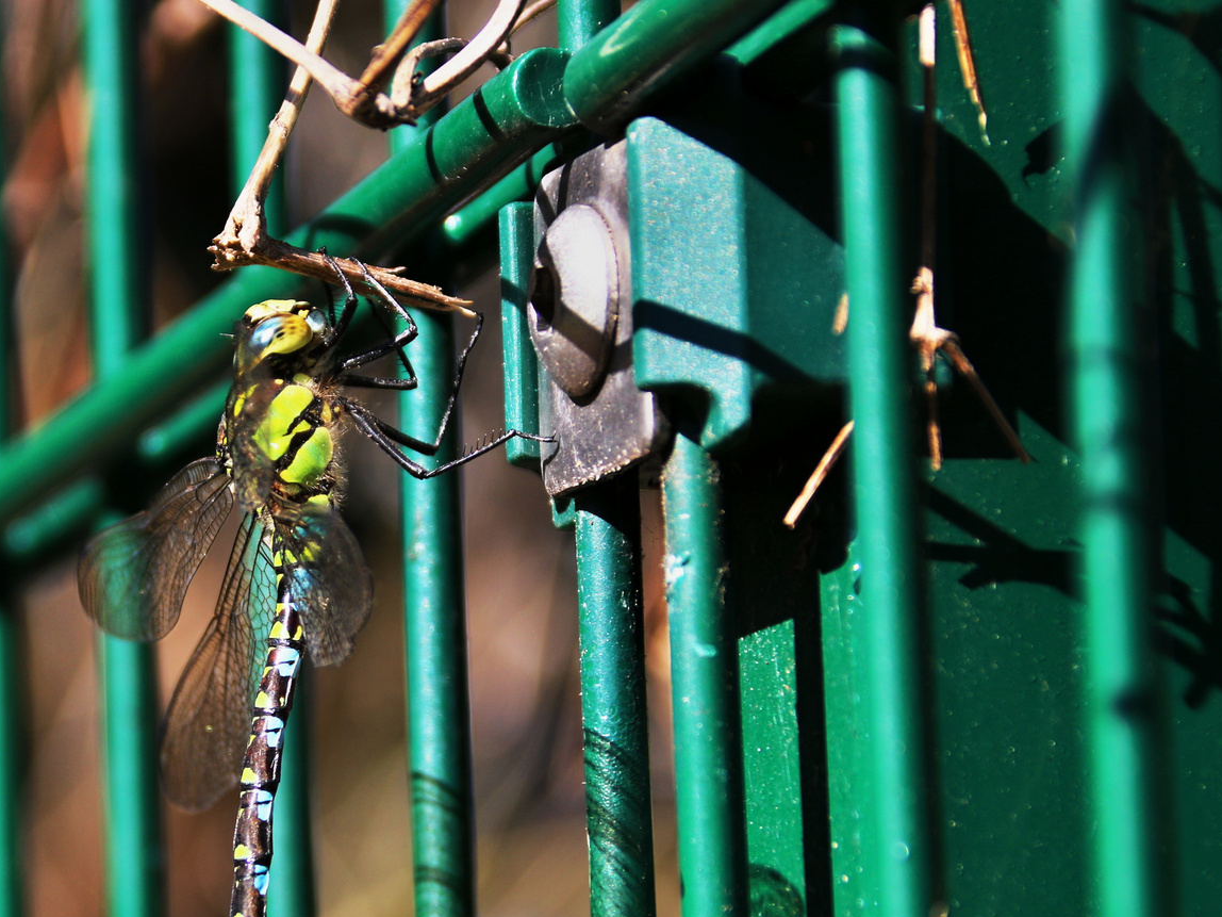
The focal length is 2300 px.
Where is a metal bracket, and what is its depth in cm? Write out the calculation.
Location: (588, 325)
Endpoints: (581, 156), (592, 479)
Apparent span = √((592 − 581)² + (479 − 156)²) = 323 px
Real span ≈ 2.8 cm
Depth = focal length × real span / apparent span = 2300 × 2.8 / 323 = 19.9 cm
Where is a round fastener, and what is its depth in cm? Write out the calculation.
Location: (576, 298)
Endpoints: (573, 397), (578, 203)
Apparent span = √((578 − 573)² + (397 − 203)²) = 194 px
Real span ≈ 1.7 cm
Depth = focal length × real span / apparent span = 2300 × 1.7 / 194 = 20.2 cm
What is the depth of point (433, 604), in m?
0.23
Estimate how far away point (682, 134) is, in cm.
19.1
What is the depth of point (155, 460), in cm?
28.7
